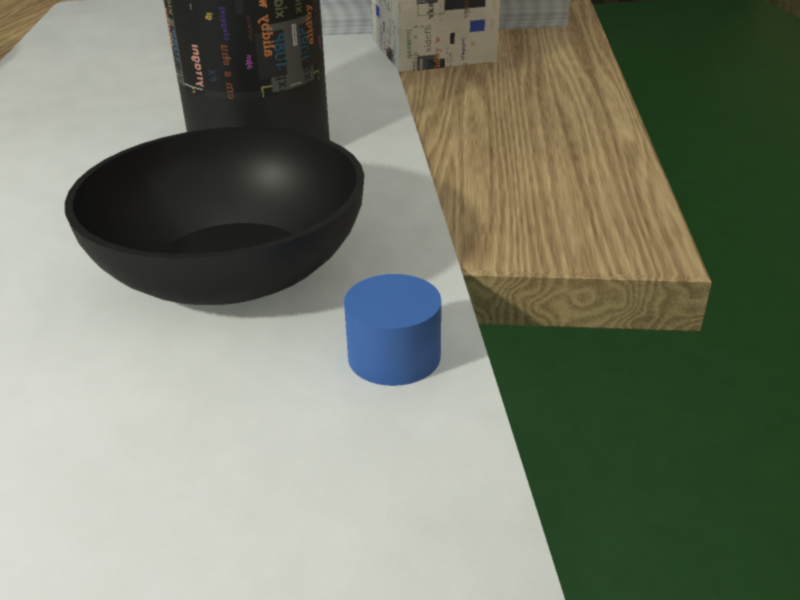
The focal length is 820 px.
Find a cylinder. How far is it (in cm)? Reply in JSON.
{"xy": [393, 329], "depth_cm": 26.3}
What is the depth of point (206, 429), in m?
0.260
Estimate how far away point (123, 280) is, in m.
0.292
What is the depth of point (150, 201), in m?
0.355
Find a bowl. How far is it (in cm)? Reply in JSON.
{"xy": [217, 212], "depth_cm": 36.6}
